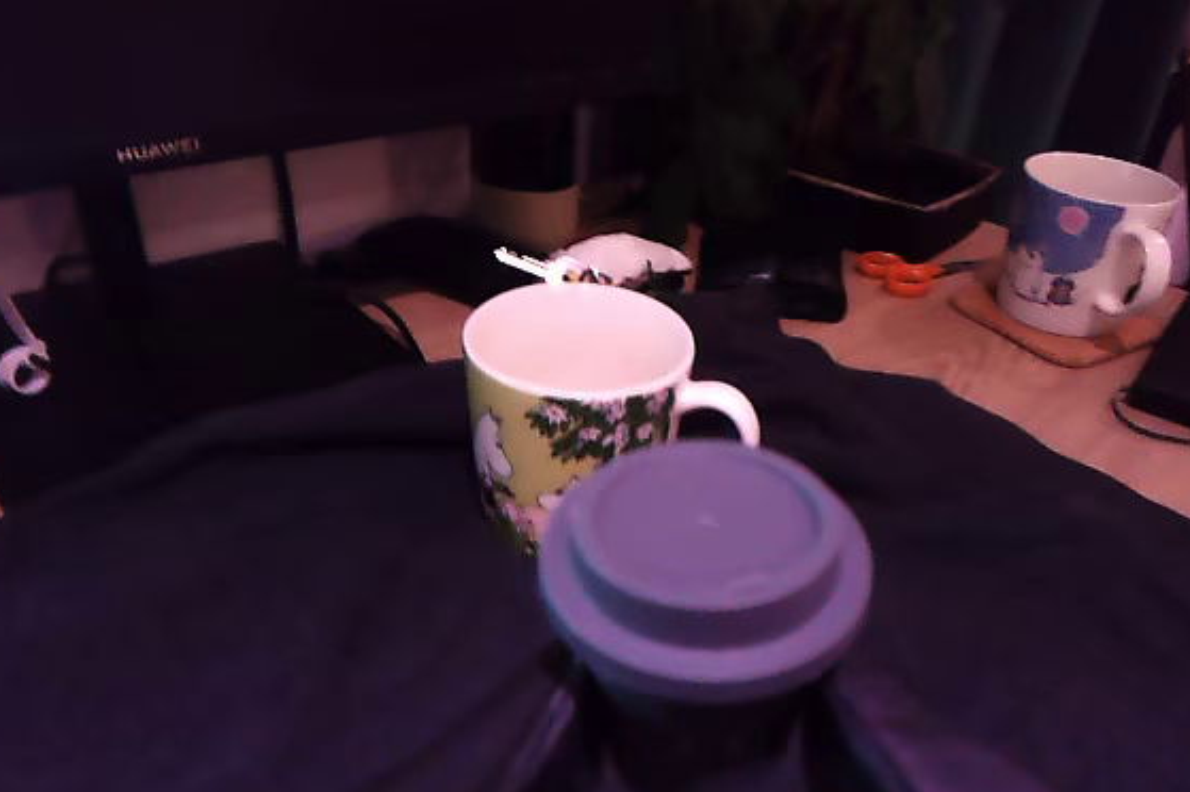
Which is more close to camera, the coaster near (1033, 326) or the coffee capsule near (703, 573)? coffee capsule
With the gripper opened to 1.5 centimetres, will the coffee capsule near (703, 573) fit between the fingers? No.
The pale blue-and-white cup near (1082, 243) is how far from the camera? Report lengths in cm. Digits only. 51.0
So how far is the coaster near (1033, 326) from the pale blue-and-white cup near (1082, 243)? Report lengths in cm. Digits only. 5.5
